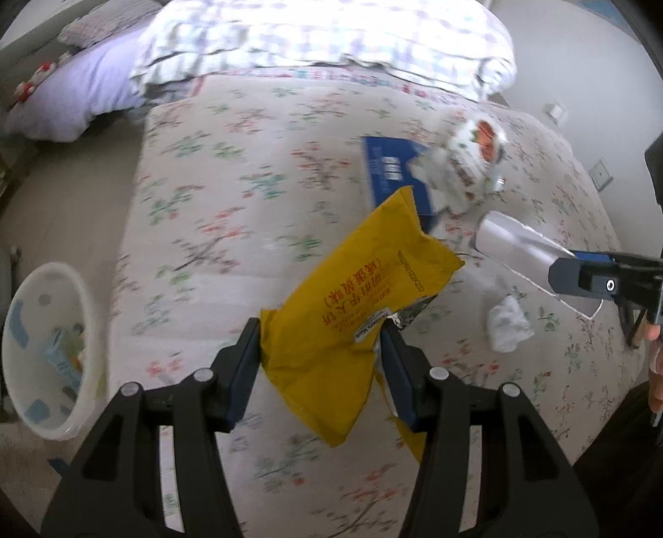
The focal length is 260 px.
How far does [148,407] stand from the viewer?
0.06 m

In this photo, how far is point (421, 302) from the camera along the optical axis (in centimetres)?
12.6

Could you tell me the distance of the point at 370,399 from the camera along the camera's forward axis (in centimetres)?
14.6

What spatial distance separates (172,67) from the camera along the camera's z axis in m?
0.28

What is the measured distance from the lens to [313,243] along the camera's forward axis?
0.19m

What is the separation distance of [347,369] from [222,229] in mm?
140

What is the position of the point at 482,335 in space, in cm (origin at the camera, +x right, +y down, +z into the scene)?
(11.7, 5.2, 17.2)

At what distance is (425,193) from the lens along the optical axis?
0.19m

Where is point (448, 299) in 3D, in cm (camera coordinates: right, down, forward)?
(8.8, 2.3, 18.2)

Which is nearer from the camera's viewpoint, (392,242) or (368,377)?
(368,377)

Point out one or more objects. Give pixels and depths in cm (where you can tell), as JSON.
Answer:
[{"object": "folded checked quilt", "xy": [322, 33]}, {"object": "pale floor", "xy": [68, 197]}, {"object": "crumpled tissue", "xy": [507, 324], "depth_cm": 15.8}, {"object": "white bin", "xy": [48, 349]}, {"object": "floral bedspread", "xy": [229, 231], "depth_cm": 18.4}, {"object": "purple pillow", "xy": [77, 96]}]

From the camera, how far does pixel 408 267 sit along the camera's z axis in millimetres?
127

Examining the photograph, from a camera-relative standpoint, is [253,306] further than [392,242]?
Yes

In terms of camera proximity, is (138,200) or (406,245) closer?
(406,245)

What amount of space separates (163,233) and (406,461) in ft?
0.80

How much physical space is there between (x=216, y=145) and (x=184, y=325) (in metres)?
0.18

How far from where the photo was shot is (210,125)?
0.773 ft

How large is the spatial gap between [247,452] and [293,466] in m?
0.03
